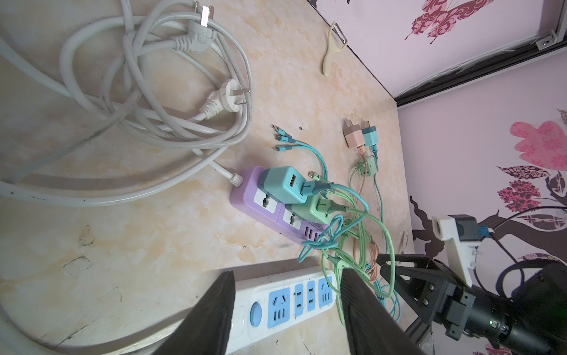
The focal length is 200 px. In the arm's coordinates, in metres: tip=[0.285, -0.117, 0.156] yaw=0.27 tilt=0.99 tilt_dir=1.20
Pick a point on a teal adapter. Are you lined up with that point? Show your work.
Teal adapter: at (282, 181)
Going straight down, the gripper lands at: (186, 255)
Gap right in the image ≈ 0.062 m
Gap up in the image ≈ 0.066 m
Image right, in the arm's axes = (cos(yaw), sin(yaw)) = (cos(0.27), sin(0.27)) = (0.964, 0.267)
Image up, in the arm's axes = (-sin(yaw), cos(yaw)) = (-0.267, 0.964)
Move = gap right × image right + gap up × image up = 0.062 × (0.964, 0.267) + 0.066 × (-0.267, 0.964) = (0.042, 0.080) m
Target = tip + move = (0.285, -0.117) + (0.042, 0.080) = (0.327, -0.037) m
Length of the move = √(0.042² + 0.080²) = 0.090 m
Lined up (within 0.02 m)? 0.090 ≥ 0.02, so no
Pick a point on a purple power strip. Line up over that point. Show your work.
Purple power strip: at (276, 219)
Going straight down, the gripper lands at: (186, 255)
Gap right in the image ≈ 0.092 m
Gap up in the image ≈ 0.033 m
Image right, in the arm's axes = (cos(yaw), sin(yaw)) = (cos(0.27), sin(0.27)) = (0.964, 0.267)
Image up, in the arm's axes = (-sin(yaw), cos(yaw)) = (-0.267, 0.964)
Move = gap right × image right + gap up × image up = 0.092 × (0.964, 0.267) + 0.033 × (-0.267, 0.964) = (0.080, 0.056) m
Target = tip + move = (0.285, -0.117) + (0.080, 0.056) = (0.365, -0.061) m
Length of the move = √(0.080² + 0.056²) = 0.098 m
Lined up before the move (within 0.02 m)? 0.098 ≥ 0.02, so no
